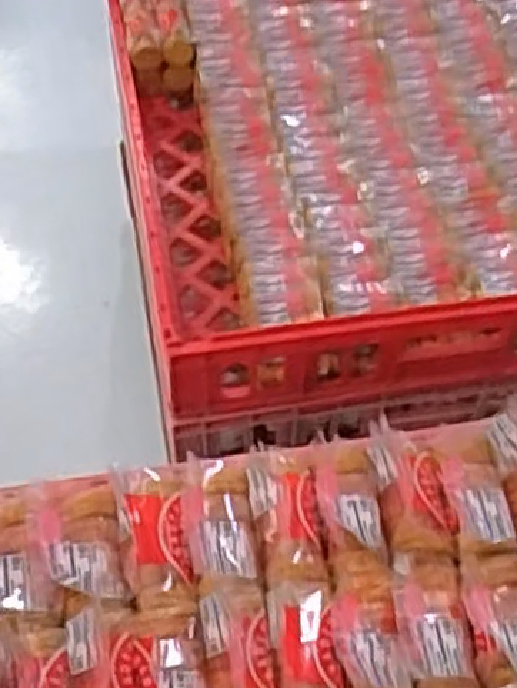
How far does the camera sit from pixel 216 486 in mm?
638

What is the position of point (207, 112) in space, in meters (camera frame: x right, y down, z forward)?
(-0.065, -0.302, 1.306)

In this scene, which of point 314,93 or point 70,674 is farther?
point 314,93

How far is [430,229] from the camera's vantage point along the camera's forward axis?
118.4 centimetres

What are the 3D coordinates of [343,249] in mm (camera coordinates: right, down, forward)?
(101, -111, 1154)

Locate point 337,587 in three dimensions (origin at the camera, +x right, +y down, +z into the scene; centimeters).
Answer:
(5.0, 15.3, 59.7)

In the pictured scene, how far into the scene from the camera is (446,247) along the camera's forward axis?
116.7 cm

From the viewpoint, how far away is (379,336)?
3.484 feet

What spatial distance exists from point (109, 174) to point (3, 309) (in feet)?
1.079

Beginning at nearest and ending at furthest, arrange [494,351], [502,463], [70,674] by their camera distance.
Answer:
1. [70,674]
2. [502,463]
3. [494,351]

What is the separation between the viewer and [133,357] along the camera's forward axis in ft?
5.294

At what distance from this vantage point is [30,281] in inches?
68.37

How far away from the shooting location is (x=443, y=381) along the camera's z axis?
1156mm

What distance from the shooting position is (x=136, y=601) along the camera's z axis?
0.590 m

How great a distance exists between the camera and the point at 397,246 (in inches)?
45.78

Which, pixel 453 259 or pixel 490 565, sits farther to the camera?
pixel 453 259

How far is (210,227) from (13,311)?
0.525 meters

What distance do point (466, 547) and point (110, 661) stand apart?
0.234 m

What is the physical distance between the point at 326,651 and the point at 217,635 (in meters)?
0.068

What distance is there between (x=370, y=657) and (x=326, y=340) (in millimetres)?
523

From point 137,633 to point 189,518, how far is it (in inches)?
3.18

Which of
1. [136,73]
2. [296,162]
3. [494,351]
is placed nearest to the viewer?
[494,351]

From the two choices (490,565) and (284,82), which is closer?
(490,565)
